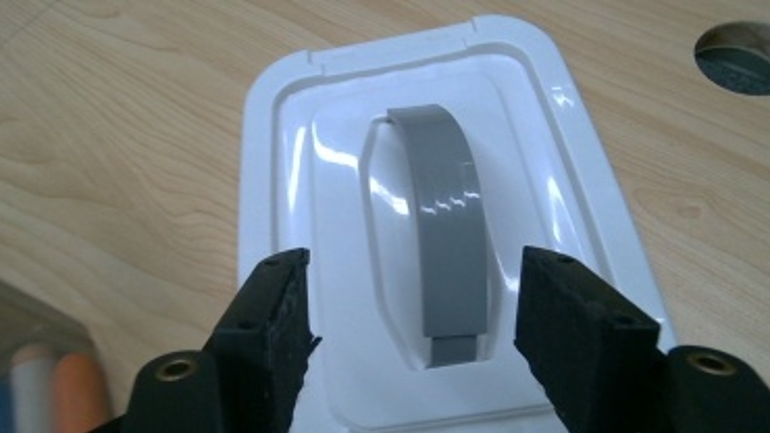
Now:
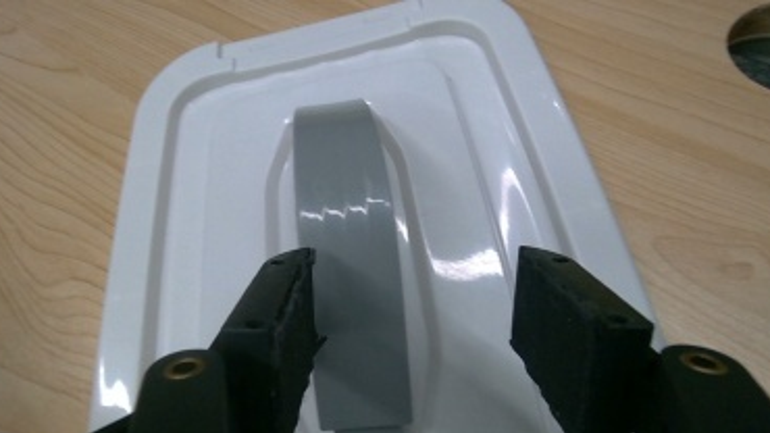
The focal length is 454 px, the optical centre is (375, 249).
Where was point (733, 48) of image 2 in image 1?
[699, 55]
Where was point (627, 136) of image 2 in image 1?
[618, 117]
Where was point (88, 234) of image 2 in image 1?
[205, 178]
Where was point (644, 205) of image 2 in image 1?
[628, 166]
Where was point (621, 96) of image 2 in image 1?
[615, 88]
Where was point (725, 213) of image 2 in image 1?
[684, 173]
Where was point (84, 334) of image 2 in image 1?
[211, 250]
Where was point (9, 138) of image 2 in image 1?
[127, 103]
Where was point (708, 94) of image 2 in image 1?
[678, 89]
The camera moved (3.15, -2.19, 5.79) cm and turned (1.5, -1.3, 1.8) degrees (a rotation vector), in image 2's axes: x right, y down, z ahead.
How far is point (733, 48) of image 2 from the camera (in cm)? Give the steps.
Match in image 1: (699, 55)
Lens distortion: small
With the camera's turn undone = (699, 55) rotated by (-1.5, 1.3, -1.8) degrees = (705, 56)
Disparity in x = 705 - 733 = -28 px
Pixels from centre = 705 - 375 = 330 px
Depth = (focal length * move right - pixels from centre * move ahead) / disparity = (454 * 3.15 - 330 * 5.79) / (-28) = (1430.1 - 1910.7) / (-28) = -480.6 / (-28) = 17.2 cm
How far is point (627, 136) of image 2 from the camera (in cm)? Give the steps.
Match in image 1: (618, 117)
Lens distortion: small
With the camera's turn undone = (618, 117) rotated by (-1.5, 1.3, -1.8) degrees = (625, 121)
Disparity in y = 121 - 136 = -15 px
Pixels from centre = 121 - 249 = -128 px
Depth = (focal length * move down - pixels from centre * move ahead) / disparity = (454 * (-2.19) - (-128) * 5.79) / (-15) = (-994.26 - (-741.12)) / (-15) = -253.14 / (-15) = 16.9 cm
